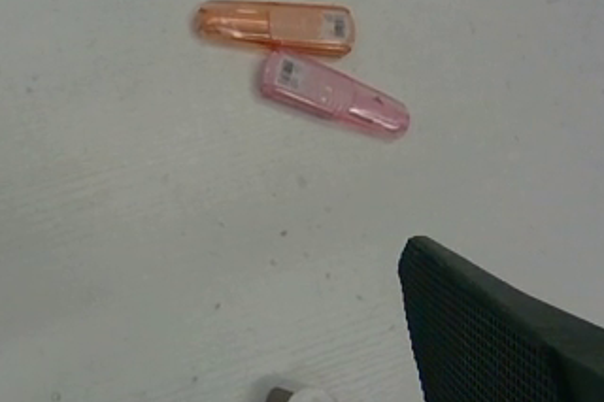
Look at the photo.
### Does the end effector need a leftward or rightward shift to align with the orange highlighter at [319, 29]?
right

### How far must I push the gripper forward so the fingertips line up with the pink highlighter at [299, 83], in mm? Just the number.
202

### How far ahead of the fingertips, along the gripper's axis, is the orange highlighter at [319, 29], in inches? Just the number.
9.1

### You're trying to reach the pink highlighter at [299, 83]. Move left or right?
right

